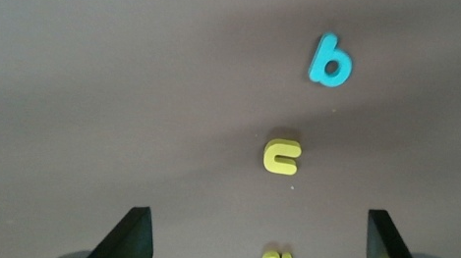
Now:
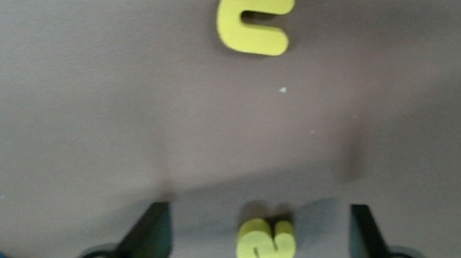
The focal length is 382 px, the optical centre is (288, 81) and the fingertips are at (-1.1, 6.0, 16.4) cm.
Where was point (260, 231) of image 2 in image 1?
[273, 257]
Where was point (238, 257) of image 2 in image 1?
out of view
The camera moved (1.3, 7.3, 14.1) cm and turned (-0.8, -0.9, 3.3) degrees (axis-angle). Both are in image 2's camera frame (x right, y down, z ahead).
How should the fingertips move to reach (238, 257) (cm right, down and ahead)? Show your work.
Same point in image 1: out of view, so can't triangulate
Depth ≈ 16.0 cm
Right of the camera = (x - centre x) × depth / focal length = (238 - 288) × 16.0 / 382 = -2.1 cm
Down from the camera = (y - centre y) × depth / focal length = (257 - 81) × 16.0 / 382 = 7.4 cm
From the fingertips = (right, down, depth) - fingertips = (-2.1, 7.4, 16.0) - (-1.1, 6.0, 16.4) = (-1.0, 1.4, -0.4) cm
Would closing now pinch that exact spot? maybe
